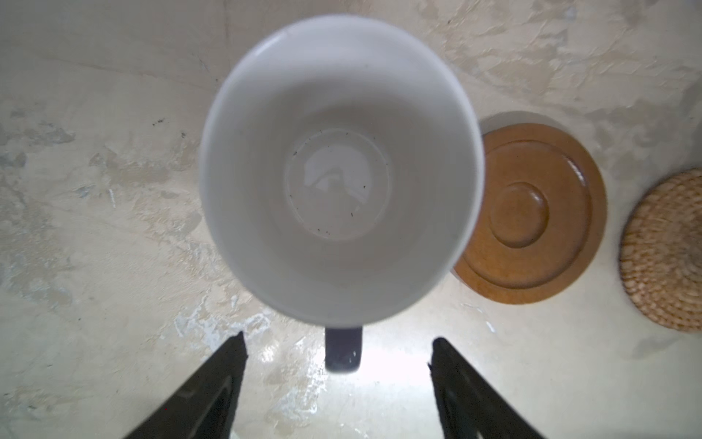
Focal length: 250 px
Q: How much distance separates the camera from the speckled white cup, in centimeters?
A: 15.9
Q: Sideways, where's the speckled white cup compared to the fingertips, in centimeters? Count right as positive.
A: 0.5
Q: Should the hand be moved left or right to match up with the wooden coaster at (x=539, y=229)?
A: right
